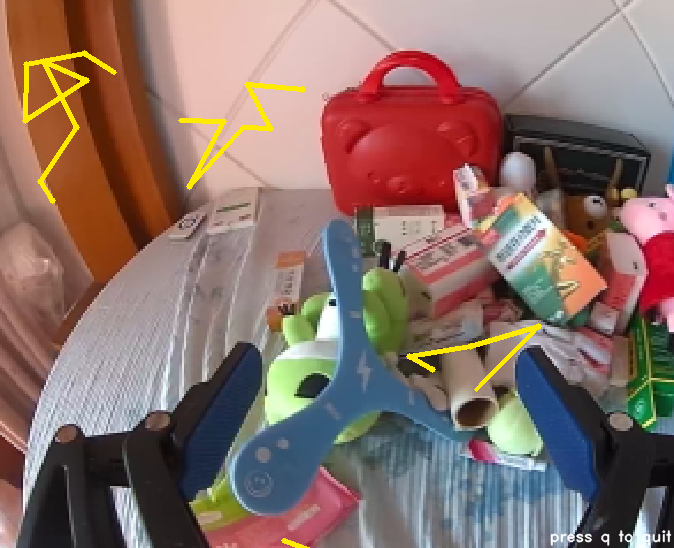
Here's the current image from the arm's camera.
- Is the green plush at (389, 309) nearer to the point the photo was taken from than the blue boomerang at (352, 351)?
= no
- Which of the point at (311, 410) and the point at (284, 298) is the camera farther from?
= point at (284, 298)
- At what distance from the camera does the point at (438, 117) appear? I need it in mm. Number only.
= 462
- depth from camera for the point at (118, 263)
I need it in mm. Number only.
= 861
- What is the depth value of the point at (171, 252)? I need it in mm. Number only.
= 664
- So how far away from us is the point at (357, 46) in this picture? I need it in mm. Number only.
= 564
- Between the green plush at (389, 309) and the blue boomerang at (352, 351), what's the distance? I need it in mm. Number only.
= 77
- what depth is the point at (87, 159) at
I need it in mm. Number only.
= 652
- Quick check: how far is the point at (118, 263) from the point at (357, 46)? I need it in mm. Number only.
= 813
